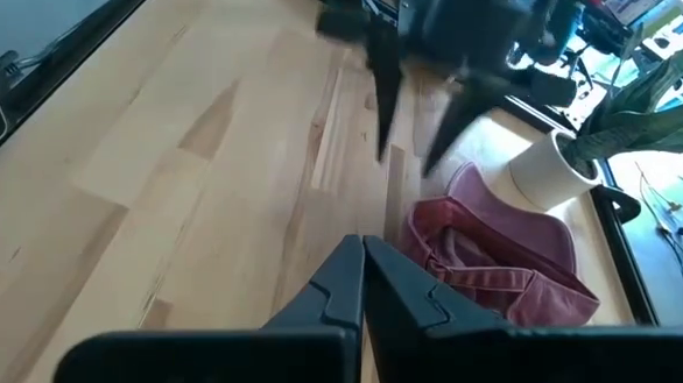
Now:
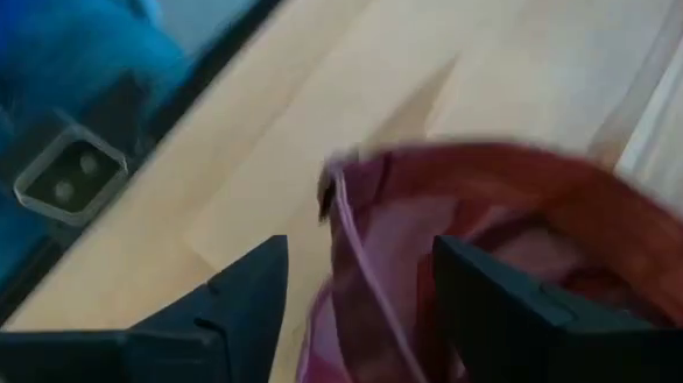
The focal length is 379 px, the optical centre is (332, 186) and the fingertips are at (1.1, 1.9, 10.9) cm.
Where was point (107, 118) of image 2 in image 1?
[0, 87]
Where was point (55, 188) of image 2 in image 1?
out of view
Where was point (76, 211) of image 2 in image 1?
out of view
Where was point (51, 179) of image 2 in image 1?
out of view
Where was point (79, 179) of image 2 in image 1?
out of view
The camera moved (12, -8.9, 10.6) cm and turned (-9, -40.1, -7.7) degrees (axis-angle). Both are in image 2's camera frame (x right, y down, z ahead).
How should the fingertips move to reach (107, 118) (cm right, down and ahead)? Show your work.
Same point in image 1: (0, 87)
Lens distortion: small
With the camera's turn undone = (0, 87) rotated by (9, 40.1, 7.7) degrees = (333, 33)
Disparity in x = 333 - 107 = 226 px
Pixels from centre = 333 - 332 = 1 px
Depth = (focal length · move right - pixels from centre · move ahead) / disparity = (379 · 12 - 1 · 10.6) / 226 = (4548 - 10.6) / 226 = 4537.4 / 226 = 20.1 cm
Right of the camera ≈ -12.1 cm
Down from the camera ≈ -3.7 cm
Offset = (right, down, depth) - fingertips = (-12.1, -3.7, 20.1) - (1.1, 1.9, 10.9) = (-13.2, -5.6, 9.2) cm
Between the fingers? no
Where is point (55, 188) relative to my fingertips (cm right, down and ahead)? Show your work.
Same point in image 1: out of view, so can't triangulate
Depth by eye ≈ 18.9 cm
Right of the camera ≈ -14.0 cm
Down from the camera ≈ 0.1 cm
Offset = (right, down, depth) - fingertips = (-14.0, 0.1, 18.9) - (1.1, 1.9, 10.9) = (-15.1, -1.8, 8.0) cm
Between the fingers? no
